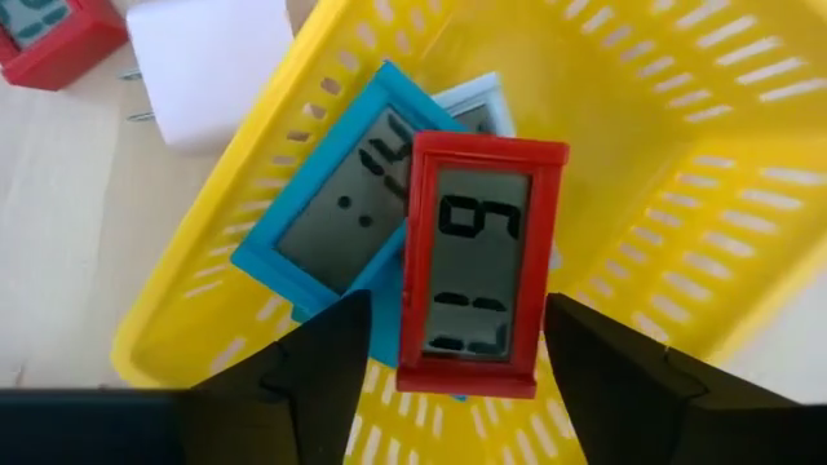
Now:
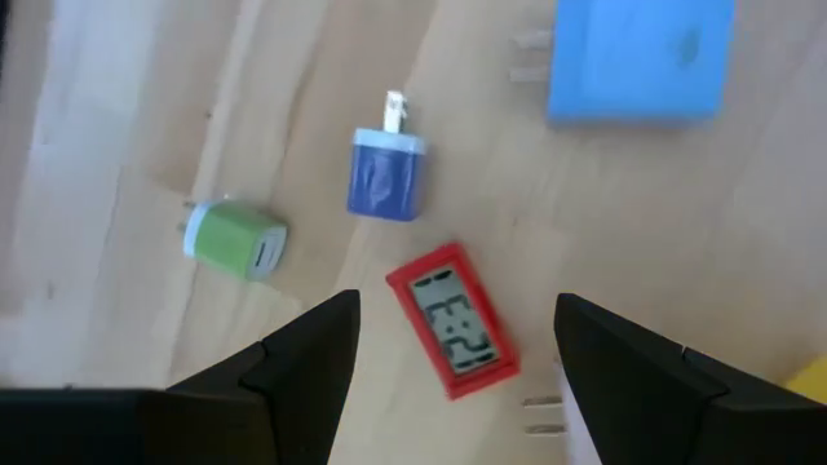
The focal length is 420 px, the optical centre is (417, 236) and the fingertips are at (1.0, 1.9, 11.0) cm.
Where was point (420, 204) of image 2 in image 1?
out of view
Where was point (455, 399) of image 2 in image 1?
[19, 82]
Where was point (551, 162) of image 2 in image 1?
out of view
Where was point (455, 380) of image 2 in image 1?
[17, 56]
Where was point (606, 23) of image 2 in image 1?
out of view
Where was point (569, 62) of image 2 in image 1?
out of view
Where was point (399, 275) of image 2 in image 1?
out of view
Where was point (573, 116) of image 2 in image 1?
out of view
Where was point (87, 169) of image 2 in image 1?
out of view
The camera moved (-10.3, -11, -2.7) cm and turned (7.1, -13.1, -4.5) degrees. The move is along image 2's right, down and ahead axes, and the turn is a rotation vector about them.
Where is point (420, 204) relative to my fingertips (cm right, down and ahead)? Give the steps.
Same point in image 1: out of view, so can't triangulate
Depth by eye ~ 19.3 cm
Right of the camera = (x - centre x) * depth / focal length = (420 - 417) * 19.3 / 420 = 0.1 cm
Down from the camera = (y - centre y) * depth / focal length = (204 - 236) * 19.3 / 420 = -1.5 cm
From the fingertips = (right, down, depth) - fingertips = (0.1, -1.5, 19.3) - (1.0, 1.9, 11.0) = (-0.9, -3.4, 8.3) cm
Is that point where the fingertips would close? no
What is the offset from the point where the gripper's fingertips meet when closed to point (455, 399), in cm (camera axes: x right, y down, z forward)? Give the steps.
Same point in image 1: (19, 82)
Lens distortion: small
With the camera's turn undone = (19, 82) rotated by (-7.1, 13.1, 4.5) degrees = (189, 136)
Shift in x = 189 - 455 = -266 px
Pixels from centre = 189 - 417 = -228 px
Depth = (focal length * move right - pixels from centre * move ahead) / shift = (420 * (-10.3) - (-228) * (-2.7)) / (-266) = (-4326 - 615.6) / (-266) = -4941.6 / (-266) = 18.6 cm
Right of the camera = (x - centre x) * depth / focal length = (455 - 417) * 18.6 / 420 = 1.7 cm
Down from the camera = (y - centre y) * depth / focal length = (399 - 236) * 18.6 / 420 = 7.2 cm
From the fingertips = (right, down, depth) - fingertips = (1.7, 7.2, 18.6) - (1.0, 1.9, 11.0) = (0.7, 5.3, 7.6) cm
Is that point where the fingertips would close? no
